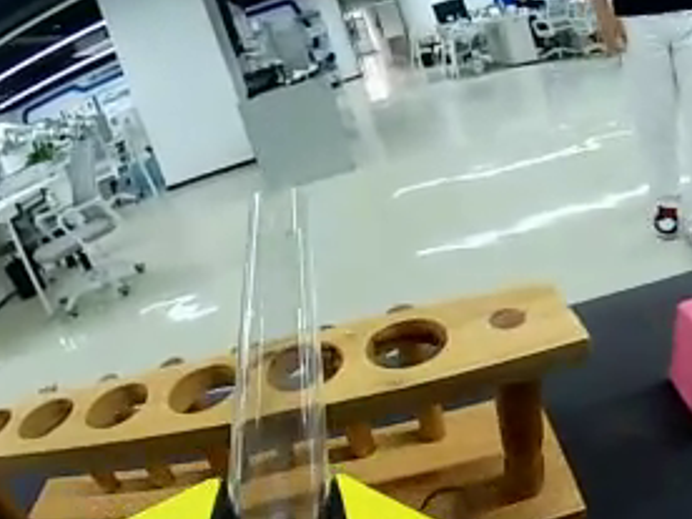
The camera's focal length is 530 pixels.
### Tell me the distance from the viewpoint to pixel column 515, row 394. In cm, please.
Roughly 14.3 cm.

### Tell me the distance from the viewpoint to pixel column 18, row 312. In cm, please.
Roughly 311.9 cm.

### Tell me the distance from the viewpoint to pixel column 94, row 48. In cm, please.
Roughly 493.3 cm.

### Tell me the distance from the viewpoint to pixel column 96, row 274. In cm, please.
Roughly 293.0 cm.

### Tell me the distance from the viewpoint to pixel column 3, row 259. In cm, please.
Roughly 334.5 cm.

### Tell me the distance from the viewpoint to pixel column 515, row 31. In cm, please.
Roughly 556.8 cm.

